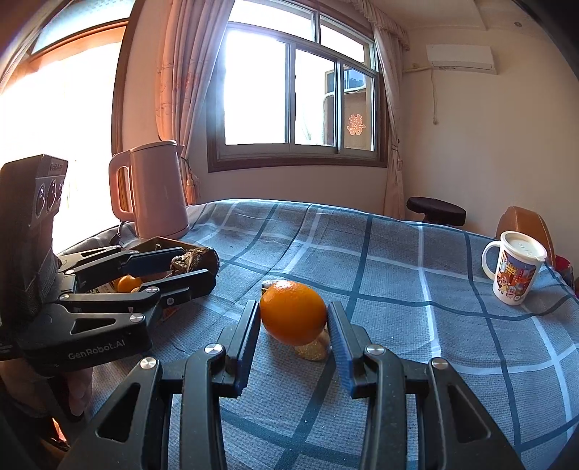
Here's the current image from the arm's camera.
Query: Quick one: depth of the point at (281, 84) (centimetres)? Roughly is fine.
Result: 128
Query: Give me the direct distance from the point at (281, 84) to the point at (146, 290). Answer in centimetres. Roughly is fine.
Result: 168
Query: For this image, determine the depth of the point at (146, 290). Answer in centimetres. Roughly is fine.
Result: 11
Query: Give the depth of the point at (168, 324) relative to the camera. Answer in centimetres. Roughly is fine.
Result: 22
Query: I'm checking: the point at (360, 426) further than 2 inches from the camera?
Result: yes
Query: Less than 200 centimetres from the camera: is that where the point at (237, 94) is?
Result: yes
